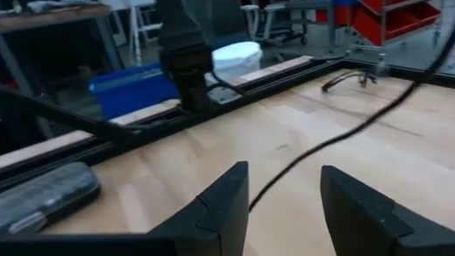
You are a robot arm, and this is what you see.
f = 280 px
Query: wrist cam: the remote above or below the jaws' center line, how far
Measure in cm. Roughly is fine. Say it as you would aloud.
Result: down fourteen centimetres
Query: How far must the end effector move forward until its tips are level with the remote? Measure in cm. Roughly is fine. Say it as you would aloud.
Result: sixteen centimetres
